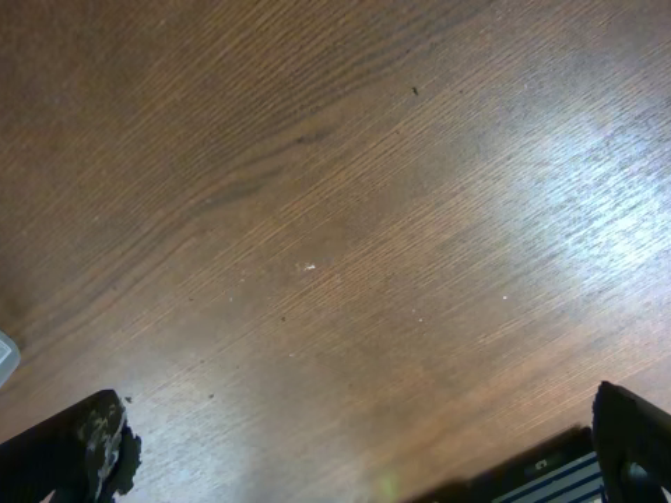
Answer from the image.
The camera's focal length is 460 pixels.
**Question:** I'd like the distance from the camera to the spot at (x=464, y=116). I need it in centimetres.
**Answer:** roughly 25.2 cm

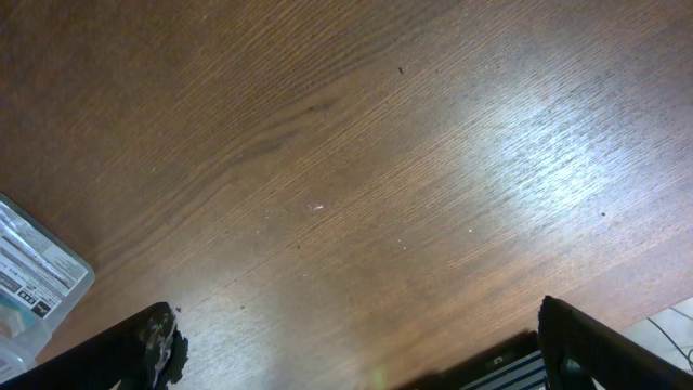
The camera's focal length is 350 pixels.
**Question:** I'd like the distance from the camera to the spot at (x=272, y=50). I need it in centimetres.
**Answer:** roughly 23.7 cm

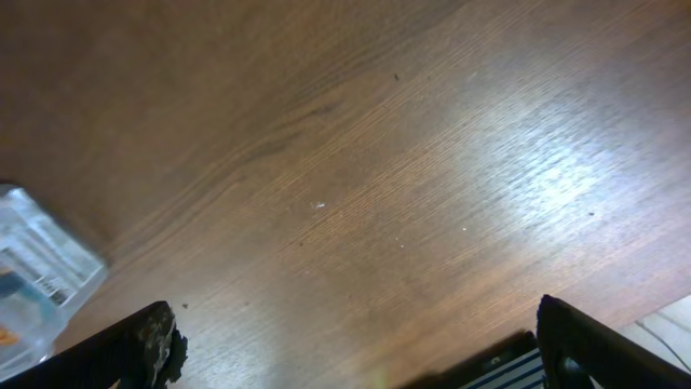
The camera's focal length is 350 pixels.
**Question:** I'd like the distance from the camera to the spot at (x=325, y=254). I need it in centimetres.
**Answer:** roughly 33.0 cm

